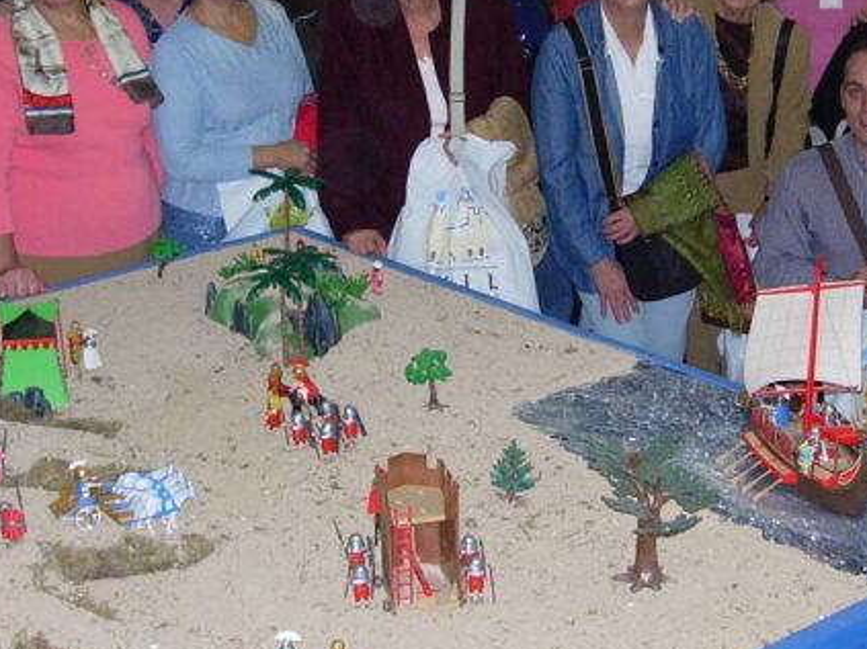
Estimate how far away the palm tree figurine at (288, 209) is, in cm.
463.7
